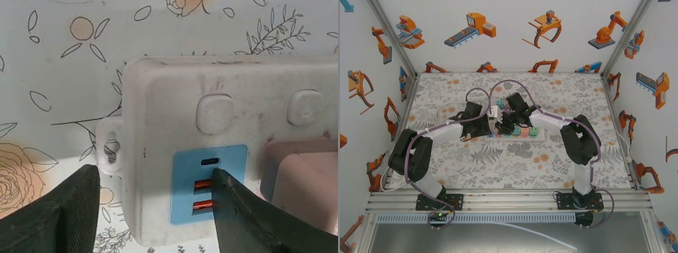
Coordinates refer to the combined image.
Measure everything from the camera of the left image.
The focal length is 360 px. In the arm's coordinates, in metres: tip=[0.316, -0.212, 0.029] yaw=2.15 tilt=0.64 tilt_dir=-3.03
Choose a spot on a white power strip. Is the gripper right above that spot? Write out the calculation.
White power strip: pixel (292, 105)
Spot straight below the gripper: (153, 174)
Gap right in the image ≈ 0.057 m
Gap up in the image ≈ 0.027 m
Image right, in the arm's axes = (cos(yaw), sin(yaw)) = (cos(2.15), sin(2.15)) = (-0.547, 0.837)
Image up, in the arm's axes = (-sin(yaw), cos(yaw)) = (-0.837, -0.547)
Move = gap right × image right + gap up × image up = 0.057 × (-0.547, 0.837) + 0.027 × (-0.837, -0.547) = (-0.054, 0.033) m
Target = tip + move = (0.316, -0.212) + (-0.054, 0.033) = (0.262, -0.179) m
Distance to move = √((-0.054)² + 0.033²) = 0.063 m
Lined up (within 0.02 m)? 0.063 ≥ 0.02, so no
